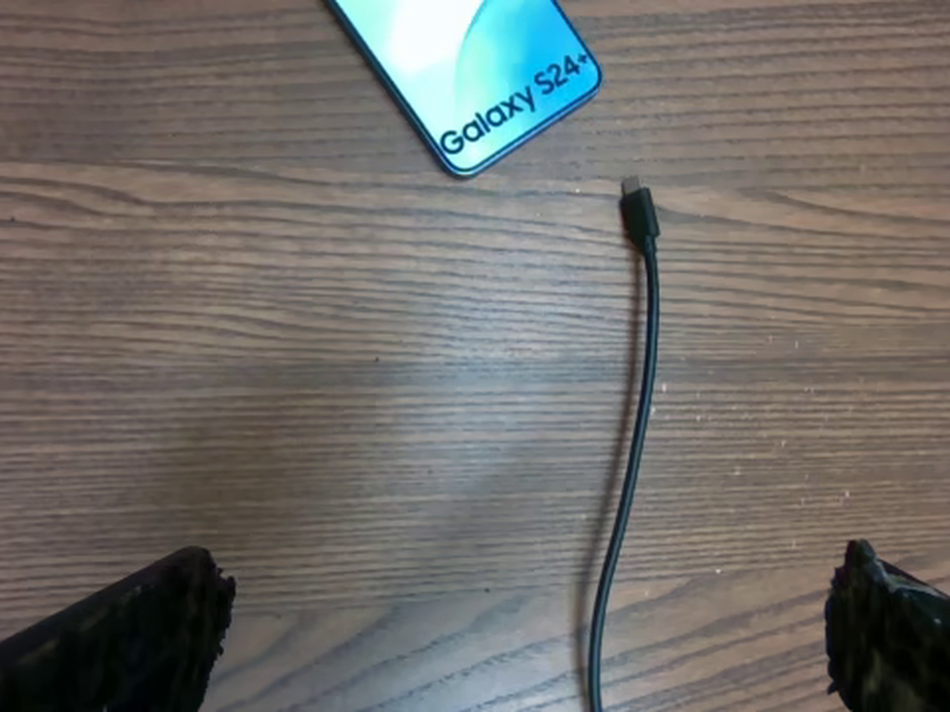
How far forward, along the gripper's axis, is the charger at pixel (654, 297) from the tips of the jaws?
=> 0.168 m
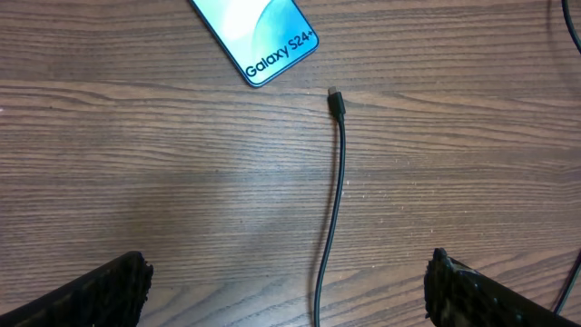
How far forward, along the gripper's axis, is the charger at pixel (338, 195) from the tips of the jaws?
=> 0.150 m
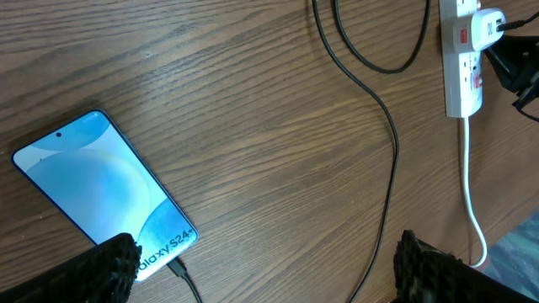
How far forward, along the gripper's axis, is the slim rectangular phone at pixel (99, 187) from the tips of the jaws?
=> 0.126 m
